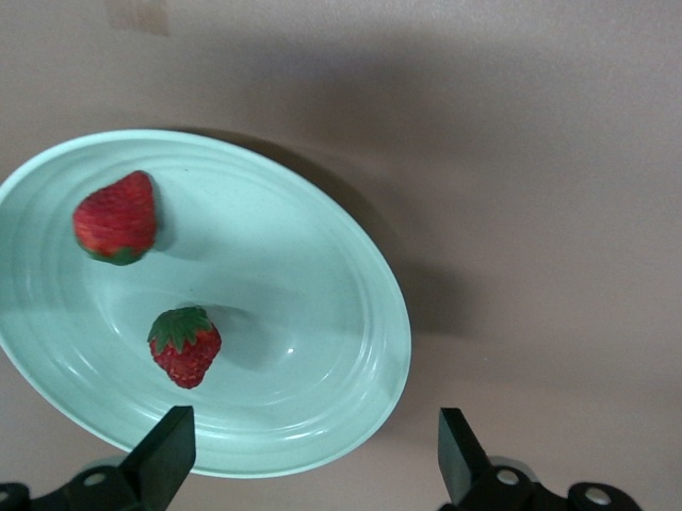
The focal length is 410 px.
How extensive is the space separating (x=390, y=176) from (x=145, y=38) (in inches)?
4.24

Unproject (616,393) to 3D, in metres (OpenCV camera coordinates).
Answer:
(0.148, 0.072, 0.222)

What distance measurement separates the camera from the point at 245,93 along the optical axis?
16.1cm

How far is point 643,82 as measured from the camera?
0.490 feet

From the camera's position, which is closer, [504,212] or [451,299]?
[504,212]

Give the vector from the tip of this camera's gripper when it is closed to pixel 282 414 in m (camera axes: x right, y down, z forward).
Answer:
(-0.025, 0.027, 0.073)

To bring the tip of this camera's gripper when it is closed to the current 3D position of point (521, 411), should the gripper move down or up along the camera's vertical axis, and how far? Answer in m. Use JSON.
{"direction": "down", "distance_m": 0.024}

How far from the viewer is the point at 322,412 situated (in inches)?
8.99

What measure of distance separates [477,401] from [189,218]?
0.598 feet

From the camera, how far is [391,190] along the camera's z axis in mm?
177

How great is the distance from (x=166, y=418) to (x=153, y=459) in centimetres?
2.0

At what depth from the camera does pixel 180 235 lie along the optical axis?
7.53 inches

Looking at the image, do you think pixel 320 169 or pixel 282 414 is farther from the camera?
pixel 282 414

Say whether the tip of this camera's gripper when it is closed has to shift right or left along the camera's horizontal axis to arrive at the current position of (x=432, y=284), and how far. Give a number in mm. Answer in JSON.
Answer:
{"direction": "right", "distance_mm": 52}

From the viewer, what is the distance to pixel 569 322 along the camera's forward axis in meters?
0.20

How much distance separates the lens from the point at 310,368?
0.22m

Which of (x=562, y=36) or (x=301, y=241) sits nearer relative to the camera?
(x=562, y=36)

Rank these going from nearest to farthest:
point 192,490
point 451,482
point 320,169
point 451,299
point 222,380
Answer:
point 451,482
point 320,169
point 451,299
point 222,380
point 192,490

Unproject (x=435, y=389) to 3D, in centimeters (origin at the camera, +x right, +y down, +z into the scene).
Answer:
(5.1, 7.2, 23.0)

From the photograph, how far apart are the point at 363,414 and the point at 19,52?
0.22 m

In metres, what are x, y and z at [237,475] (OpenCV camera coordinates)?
(-0.063, 0.126, 0.239)

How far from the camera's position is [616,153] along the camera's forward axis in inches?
6.38

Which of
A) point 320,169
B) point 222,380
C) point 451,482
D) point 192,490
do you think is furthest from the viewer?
point 192,490

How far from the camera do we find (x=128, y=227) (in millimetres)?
171

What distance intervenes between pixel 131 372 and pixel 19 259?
0.08m

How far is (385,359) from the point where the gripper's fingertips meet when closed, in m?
0.05

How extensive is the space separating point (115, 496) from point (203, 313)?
0.12m
